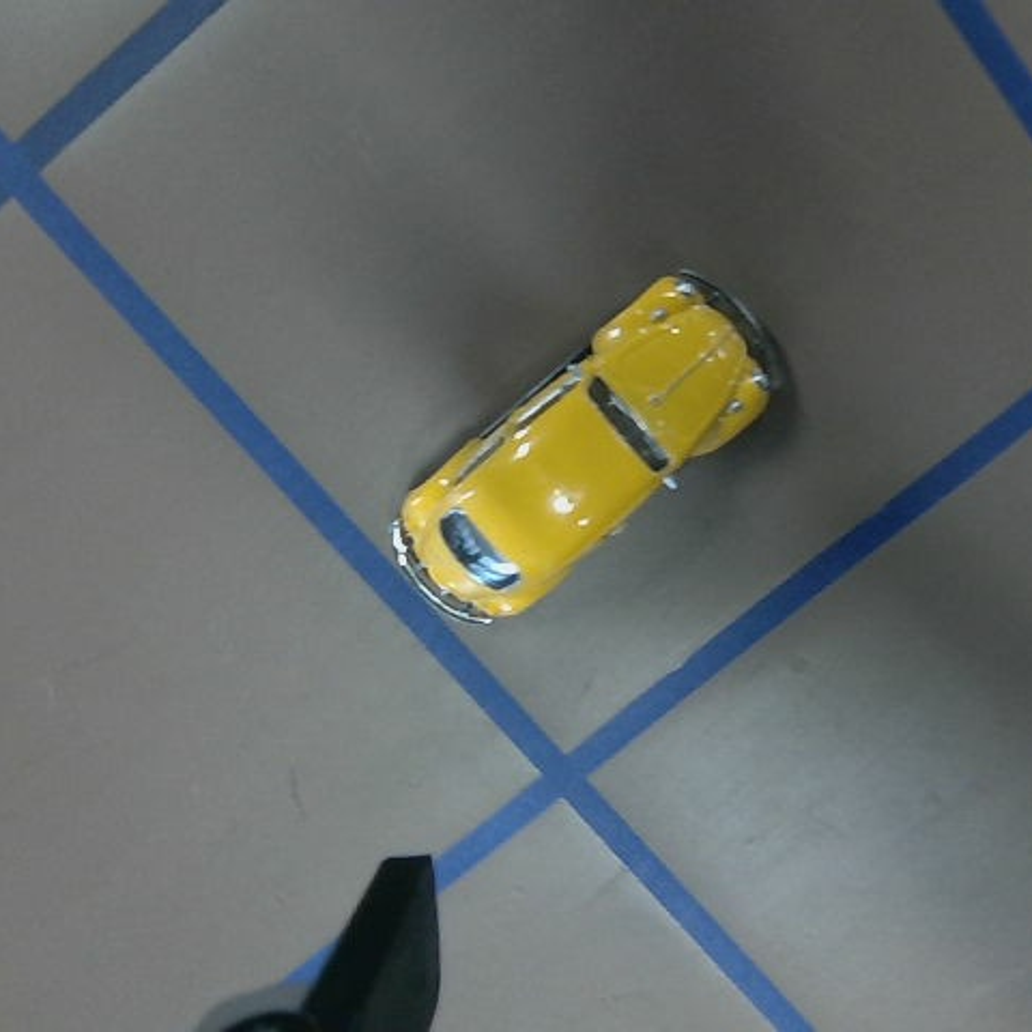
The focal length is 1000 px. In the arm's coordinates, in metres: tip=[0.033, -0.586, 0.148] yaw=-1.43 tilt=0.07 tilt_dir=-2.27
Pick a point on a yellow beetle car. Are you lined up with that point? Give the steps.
Yellow beetle car: at (680, 370)
Going straight down, the gripper lands at: (675, 620)
Offset right in the picture ≈ 0.000 m
Offset up in the picture ≈ 0.079 m
Picture right, in the arm's axes = (cos(yaw), sin(yaw)) = (cos(-1.43), sin(-1.43)) = (0.140, -0.990)
Picture up, in the arm's axes = (-sin(yaw), cos(yaw)) = (0.990, 0.140)
Move = offset right · picture right + offset up · picture up = 0.000 · (0.140, -0.990) + 0.079 · (0.990, 0.140) = (0.078, 0.011) m
Goal = tip + move = (0.033, -0.586) + (0.078, 0.011) = (0.111, -0.575) m
Length of the move = √(0.078² + 0.011²) = 0.079 m
Lined up (within 0.02 m)? 0.079 ≥ 0.02, so no
